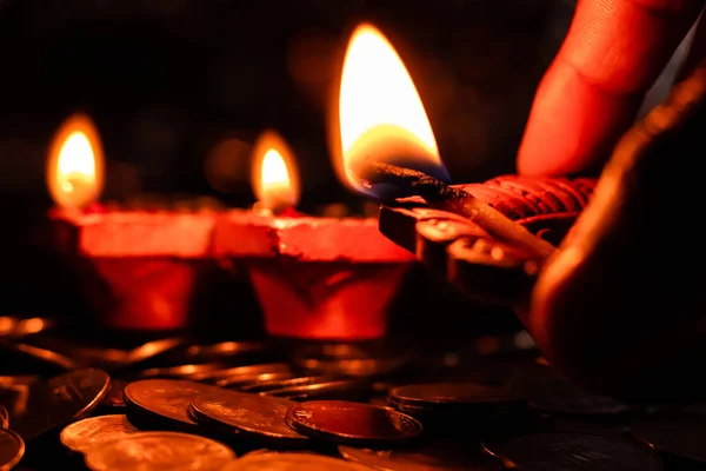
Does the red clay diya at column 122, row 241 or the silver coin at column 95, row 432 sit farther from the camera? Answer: The red clay diya
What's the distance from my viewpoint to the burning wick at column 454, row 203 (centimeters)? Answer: 16.4 cm
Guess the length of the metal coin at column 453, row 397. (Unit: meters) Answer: 0.026 m
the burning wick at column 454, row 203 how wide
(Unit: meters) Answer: 0.004 m
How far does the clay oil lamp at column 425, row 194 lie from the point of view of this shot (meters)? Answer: 0.165 m
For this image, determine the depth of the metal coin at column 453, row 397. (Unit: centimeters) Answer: 20.3 cm
